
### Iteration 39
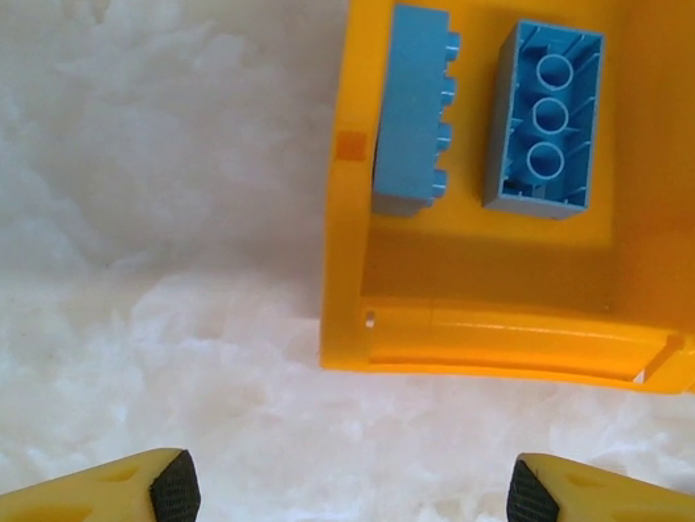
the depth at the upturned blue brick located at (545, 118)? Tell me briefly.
About 7.4 inches.

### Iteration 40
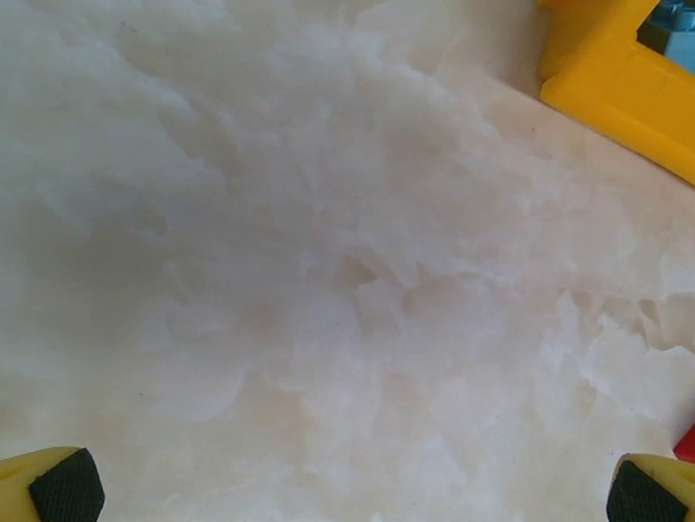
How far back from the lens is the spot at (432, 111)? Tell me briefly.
Estimated at 7.6 inches.
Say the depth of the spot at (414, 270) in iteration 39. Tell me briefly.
About 7.7 inches from the camera.
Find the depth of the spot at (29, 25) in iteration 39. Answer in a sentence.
The spot at (29, 25) in iteration 39 sits about 7.9 inches away.
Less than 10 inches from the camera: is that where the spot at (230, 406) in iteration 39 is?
Yes.
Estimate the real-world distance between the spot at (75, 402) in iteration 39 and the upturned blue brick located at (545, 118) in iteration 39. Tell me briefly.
Best guess: 7.8 inches.
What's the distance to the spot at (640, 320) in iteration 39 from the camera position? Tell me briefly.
Around 7.0 inches.
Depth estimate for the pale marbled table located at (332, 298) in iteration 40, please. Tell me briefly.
About 6.8 inches from the camera.
